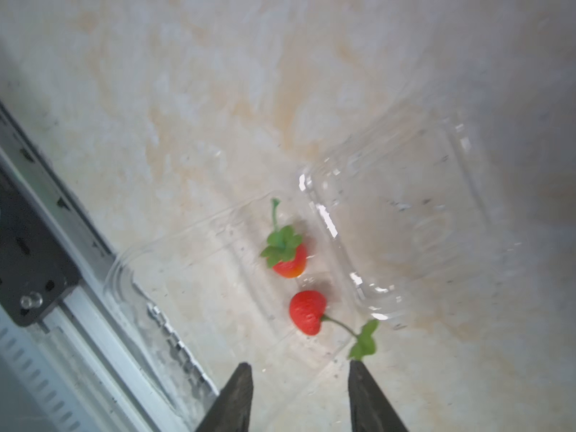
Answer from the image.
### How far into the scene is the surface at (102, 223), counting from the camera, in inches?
7.5

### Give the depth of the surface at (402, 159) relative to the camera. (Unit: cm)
14.5

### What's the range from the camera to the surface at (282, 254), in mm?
152

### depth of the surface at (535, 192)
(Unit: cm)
13.3

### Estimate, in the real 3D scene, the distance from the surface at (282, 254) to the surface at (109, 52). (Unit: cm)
17.1

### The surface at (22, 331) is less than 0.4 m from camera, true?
Yes.

